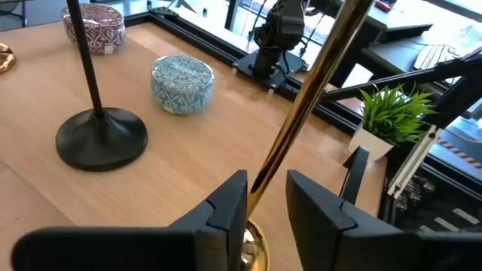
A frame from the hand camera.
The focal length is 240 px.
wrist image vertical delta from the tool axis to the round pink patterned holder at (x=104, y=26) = 0.080 meters up.
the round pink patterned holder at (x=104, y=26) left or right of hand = Left.
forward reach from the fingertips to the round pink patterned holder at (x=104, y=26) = 0.194 meters.
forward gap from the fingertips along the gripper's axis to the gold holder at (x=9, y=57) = 0.159 meters.
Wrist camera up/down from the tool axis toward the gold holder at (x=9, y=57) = Up.
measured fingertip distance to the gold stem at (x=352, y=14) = 0.074 meters.
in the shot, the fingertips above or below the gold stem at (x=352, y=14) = Below.
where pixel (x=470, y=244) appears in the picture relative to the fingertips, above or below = Below.
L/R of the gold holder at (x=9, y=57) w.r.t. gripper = Left.
